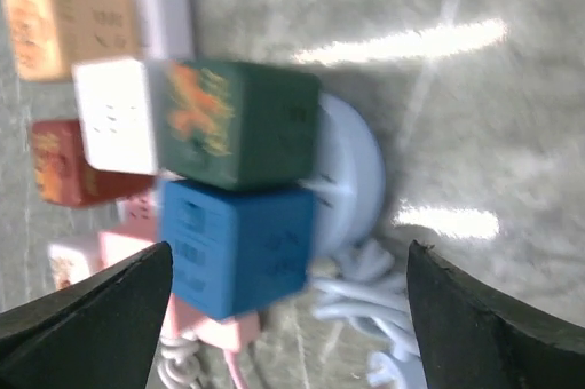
Considering only the image, should the dark-green dragon-printed cube plug be slid left or right to align with the gripper?
right
Looking at this image, if the gripper moves 1.6 inches forward, will the fingertips travel beyond the dark-green dragon-printed cube plug?
no
In this photo, is the white cube socket located at (123, 93) on the left or the right side of the gripper?
left
Which way along the image's horizontal axis does the white cube socket located at (123, 93) need to go to meet the glossy blue plastic cube socket located at (242, 246)? Reply with left or right.
right
Regarding the picture, is the glossy blue plastic cube socket located at (242, 246) down or up from the white cube socket located at (123, 93)?
down
If the glossy blue plastic cube socket located at (242, 246) were slid to the dark-green dragon-printed cube plug, which way would it move in the image, down or up?
up
